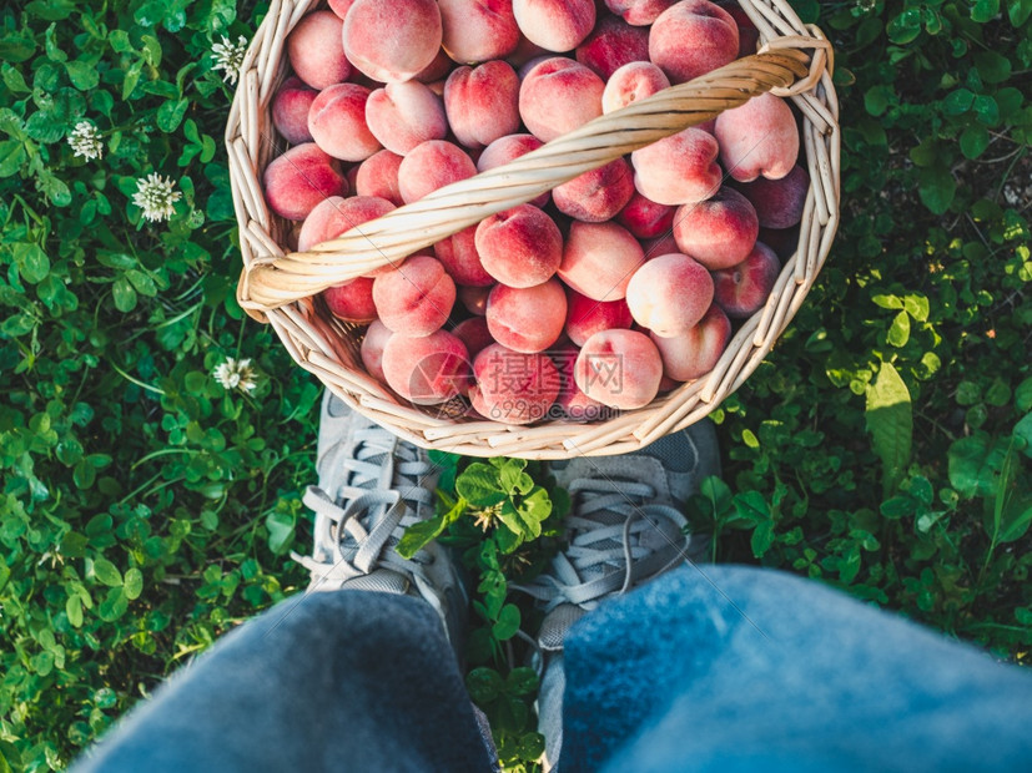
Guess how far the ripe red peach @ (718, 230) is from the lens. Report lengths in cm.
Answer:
Depth: 78.6 centimetres.
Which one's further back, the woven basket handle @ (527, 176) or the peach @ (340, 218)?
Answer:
the peach
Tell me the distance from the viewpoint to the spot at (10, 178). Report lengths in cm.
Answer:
That's 102.0 centimetres.
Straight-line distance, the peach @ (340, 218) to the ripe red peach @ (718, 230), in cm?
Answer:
Approximately 25.6 centimetres.
